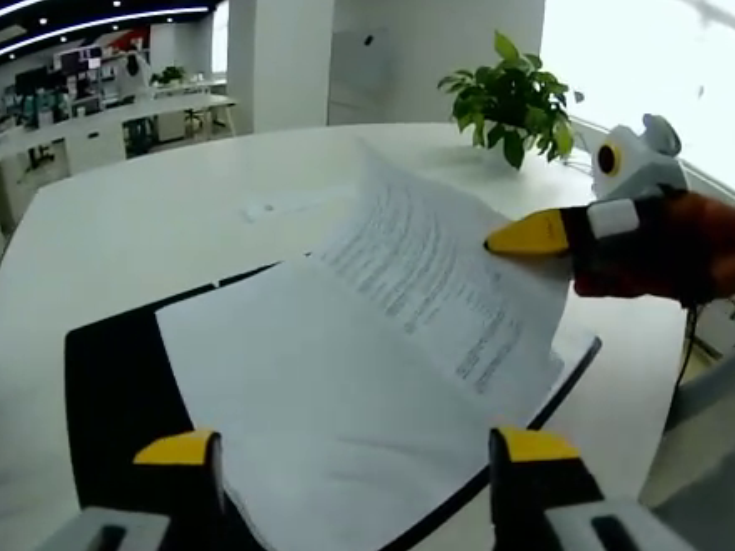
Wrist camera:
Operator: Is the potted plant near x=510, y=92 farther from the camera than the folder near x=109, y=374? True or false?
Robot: True.
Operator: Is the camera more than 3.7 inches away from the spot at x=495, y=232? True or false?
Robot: True.
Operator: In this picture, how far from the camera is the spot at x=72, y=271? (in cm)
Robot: It's roughly 35.3 centimeters from the lens.
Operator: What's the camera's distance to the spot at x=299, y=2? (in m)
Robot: Looks like 2.181 meters.
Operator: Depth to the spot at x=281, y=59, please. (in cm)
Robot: I'd say 239.8 centimeters.
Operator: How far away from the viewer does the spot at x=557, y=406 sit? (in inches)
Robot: Roughly 10.2 inches.
